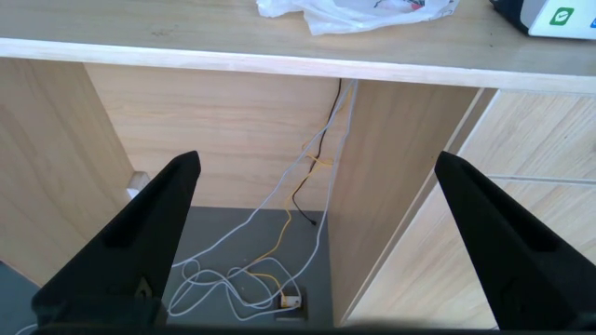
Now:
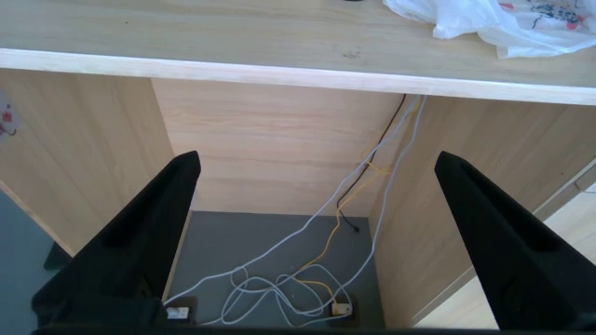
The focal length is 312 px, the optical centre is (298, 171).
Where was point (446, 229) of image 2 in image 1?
[368, 219]
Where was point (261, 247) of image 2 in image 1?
[215, 241]
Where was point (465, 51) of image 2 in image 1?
[279, 28]
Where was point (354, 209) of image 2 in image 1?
[310, 203]
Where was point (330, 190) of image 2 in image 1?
[283, 183]
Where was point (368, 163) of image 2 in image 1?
[312, 155]
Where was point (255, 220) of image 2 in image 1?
[213, 213]
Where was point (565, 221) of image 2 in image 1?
[440, 206]
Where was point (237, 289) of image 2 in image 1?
[188, 282]
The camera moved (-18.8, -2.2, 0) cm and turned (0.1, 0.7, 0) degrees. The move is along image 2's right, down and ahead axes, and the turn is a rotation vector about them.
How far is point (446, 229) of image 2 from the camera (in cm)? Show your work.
In image 1: (368, 219)
Lens distortion: small
Without the rotation = (368, 219) rotated by (-0.1, -0.7, 0) degrees = (364, 219)
Shift in x = 364 - 446 = -82 px
Pixels from centre = 364 - 298 = 66 px
Depth = (focal length * move right - pixels from centre * move ahead) / shift = (312 * (-18.8) - 66 * 0) / (-82) = (-5865.6 - 0) / (-82) = -5865.6 / (-82) = 71.5 cm
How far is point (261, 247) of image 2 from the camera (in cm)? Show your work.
In image 1: (215, 241)
Lens distortion: small
Without the rotation = (215, 241) rotated by (-0.1, -0.7, 0) degrees = (211, 242)
Shift in x = 211 - 261 = -50 px
Pixels from centre = 211 - 298 = -87 px
Depth = (focal length * move right - pixels from centre * move ahead) / shift = (312 * (-18.8) - (-87) * 0) / (-50) = (-5865.6 - 0) / (-50) = -5865.6 / (-50) = 117.3 cm
